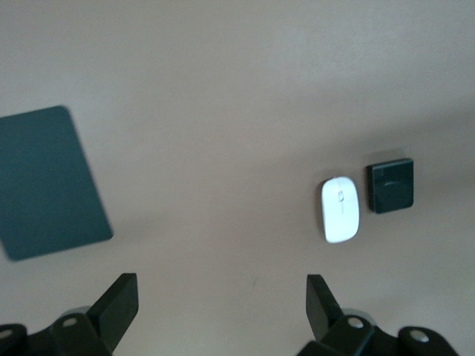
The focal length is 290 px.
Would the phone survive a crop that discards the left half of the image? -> yes
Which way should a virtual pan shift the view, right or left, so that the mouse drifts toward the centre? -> right
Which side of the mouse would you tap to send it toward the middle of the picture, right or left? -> right
